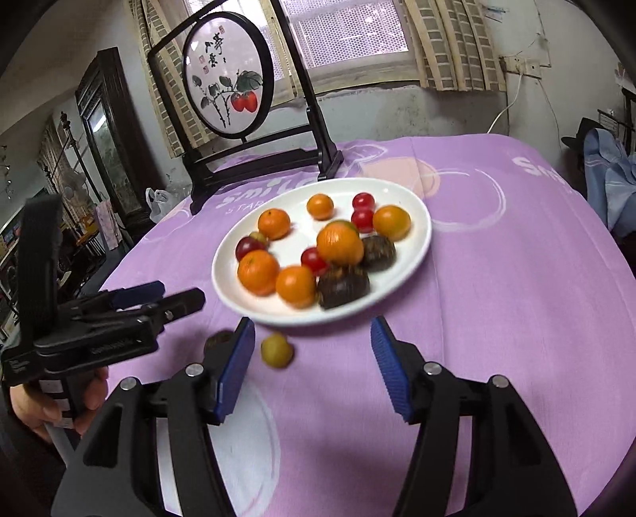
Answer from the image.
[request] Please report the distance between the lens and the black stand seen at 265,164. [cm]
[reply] The camera is 50cm from the black stand seen at 265,164.
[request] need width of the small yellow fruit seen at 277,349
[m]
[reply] Approximately 0.03m.
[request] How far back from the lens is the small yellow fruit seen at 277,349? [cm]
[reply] I'd estimate 19cm.
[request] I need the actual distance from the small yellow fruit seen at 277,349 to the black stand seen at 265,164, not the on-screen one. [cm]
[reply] It's about 43cm.
